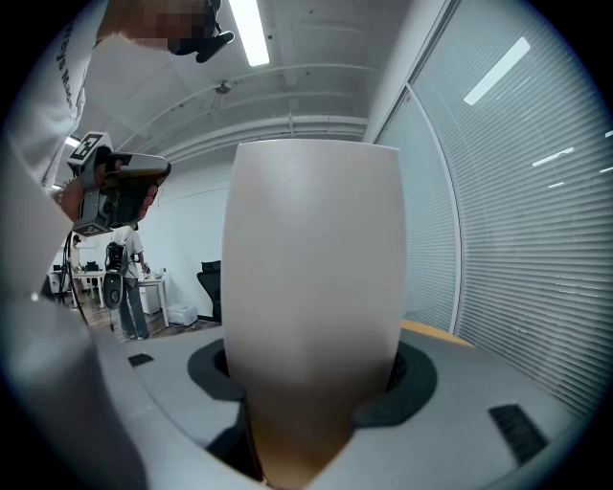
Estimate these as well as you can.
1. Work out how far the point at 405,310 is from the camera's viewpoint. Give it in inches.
41.1 in
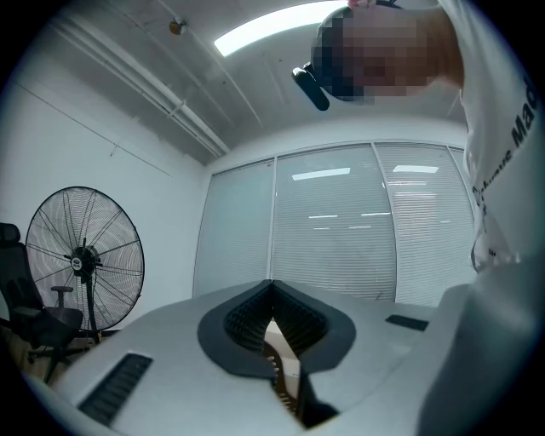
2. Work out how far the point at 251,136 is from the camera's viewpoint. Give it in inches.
71.2 in
